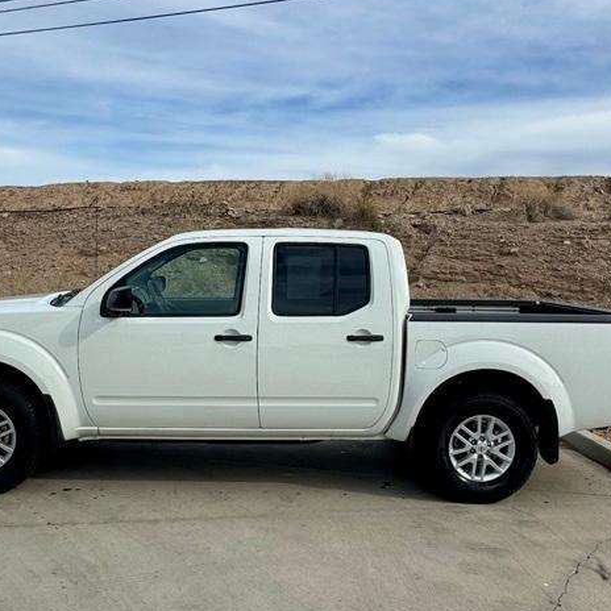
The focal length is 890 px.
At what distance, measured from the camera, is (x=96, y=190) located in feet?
174

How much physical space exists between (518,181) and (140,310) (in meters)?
42.3

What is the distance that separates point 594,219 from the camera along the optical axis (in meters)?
29.4

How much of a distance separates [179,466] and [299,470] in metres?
0.97

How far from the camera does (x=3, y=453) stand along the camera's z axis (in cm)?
619

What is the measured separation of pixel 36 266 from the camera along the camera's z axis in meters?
24.0

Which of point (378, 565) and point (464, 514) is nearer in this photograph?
point (378, 565)

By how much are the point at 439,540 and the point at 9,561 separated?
257 centimetres

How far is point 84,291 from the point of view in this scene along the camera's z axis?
6.40 metres

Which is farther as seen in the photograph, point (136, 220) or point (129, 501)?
point (136, 220)

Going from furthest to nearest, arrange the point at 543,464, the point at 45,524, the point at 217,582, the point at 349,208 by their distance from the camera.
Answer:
the point at 349,208
the point at 543,464
the point at 45,524
the point at 217,582

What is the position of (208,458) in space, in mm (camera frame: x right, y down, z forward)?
(-811, 1286, 7398)

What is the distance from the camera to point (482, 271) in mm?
19052

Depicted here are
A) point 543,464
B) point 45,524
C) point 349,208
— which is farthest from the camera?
point 349,208

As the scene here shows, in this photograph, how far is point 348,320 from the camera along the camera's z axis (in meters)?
6.26

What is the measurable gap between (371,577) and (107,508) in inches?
80.4

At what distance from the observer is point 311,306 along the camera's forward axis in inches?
249

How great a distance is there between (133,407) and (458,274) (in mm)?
13806

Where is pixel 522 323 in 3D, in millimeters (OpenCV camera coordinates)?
(1508, 126, 6278)

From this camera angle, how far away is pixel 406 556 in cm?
521

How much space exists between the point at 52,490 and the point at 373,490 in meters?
2.36

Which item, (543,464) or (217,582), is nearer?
(217,582)

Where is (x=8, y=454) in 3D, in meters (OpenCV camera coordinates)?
(-2.10, 1.05, 6.17)
